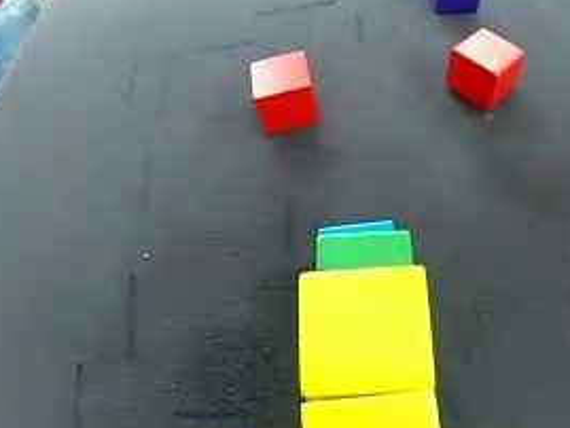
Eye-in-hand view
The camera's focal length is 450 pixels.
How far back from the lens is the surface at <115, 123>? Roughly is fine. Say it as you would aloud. eleven inches
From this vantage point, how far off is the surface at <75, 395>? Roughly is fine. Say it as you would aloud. eight inches
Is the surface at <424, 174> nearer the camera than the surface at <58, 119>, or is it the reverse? the surface at <424, 174>
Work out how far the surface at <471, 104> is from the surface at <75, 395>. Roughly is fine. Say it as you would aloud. ten inches
